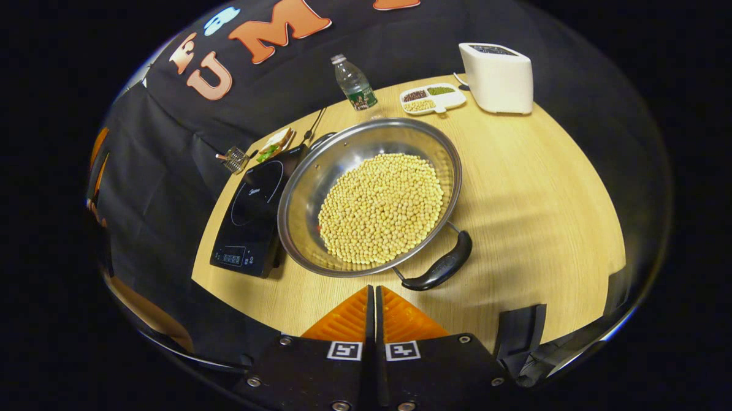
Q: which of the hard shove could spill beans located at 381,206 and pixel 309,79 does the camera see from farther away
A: pixel 309,79
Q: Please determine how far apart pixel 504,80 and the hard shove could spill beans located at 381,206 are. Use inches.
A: 13.0
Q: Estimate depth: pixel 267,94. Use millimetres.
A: 623
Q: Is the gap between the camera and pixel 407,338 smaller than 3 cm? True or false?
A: false
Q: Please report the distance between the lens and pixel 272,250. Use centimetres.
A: 27.0
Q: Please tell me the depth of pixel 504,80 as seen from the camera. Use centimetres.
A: 20.4
